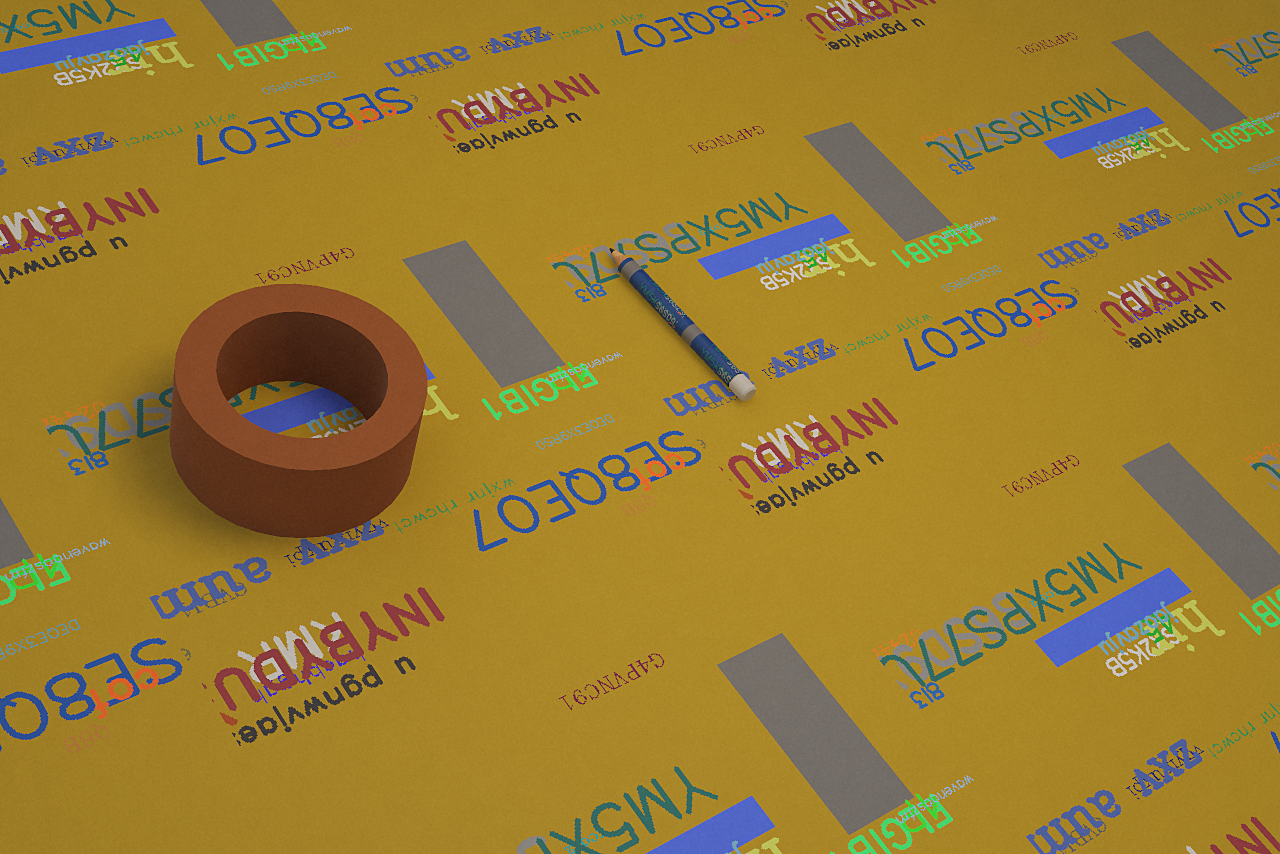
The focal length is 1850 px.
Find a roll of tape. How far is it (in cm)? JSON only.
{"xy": [283, 467], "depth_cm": 78.9}
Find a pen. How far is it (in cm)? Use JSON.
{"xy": [684, 327], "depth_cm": 95.9}
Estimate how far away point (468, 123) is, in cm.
103.9
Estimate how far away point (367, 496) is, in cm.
82.4
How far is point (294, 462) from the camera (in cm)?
79.2
